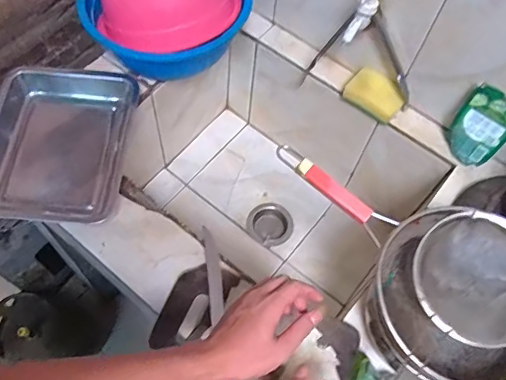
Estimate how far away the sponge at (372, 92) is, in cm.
88.3
